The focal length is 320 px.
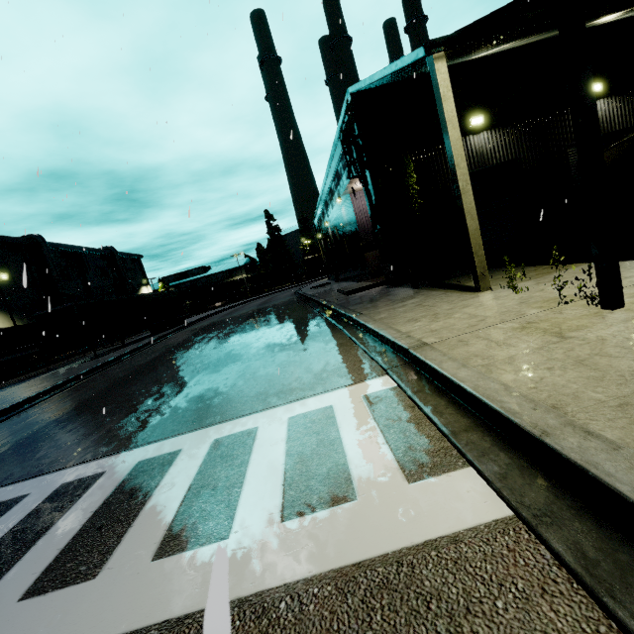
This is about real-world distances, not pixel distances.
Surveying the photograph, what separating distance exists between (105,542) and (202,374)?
564 centimetres

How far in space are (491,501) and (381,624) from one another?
1.05 meters

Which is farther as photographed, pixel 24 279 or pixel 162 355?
pixel 162 355

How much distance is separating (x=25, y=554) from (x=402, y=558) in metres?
3.53

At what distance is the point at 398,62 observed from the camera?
7863 millimetres

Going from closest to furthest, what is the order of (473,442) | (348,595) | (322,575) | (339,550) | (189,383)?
(348,595) < (322,575) < (339,550) < (473,442) < (189,383)

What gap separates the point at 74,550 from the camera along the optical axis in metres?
2.85

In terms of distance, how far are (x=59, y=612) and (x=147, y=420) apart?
153 inches

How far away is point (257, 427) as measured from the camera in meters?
4.30

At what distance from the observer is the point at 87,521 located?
3.24 meters

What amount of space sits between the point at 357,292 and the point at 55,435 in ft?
38.9

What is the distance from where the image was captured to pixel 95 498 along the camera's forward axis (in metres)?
3.64

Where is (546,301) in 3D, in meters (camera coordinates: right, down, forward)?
(3.85, -0.26, 5.32)

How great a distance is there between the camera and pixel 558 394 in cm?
267

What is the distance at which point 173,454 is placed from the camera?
4.21m

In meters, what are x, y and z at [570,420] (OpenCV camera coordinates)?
(1.82, 0.74, 2.28)

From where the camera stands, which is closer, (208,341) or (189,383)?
(189,383)

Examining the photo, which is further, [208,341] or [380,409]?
[208,341]

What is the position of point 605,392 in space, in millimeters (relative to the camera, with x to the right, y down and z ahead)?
(2293, 602, 2518)

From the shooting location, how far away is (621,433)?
6.76 feet

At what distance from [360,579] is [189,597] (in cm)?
114

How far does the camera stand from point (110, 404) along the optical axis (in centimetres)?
794

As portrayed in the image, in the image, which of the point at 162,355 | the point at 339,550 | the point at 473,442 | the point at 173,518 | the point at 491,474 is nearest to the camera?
the point at 339,550
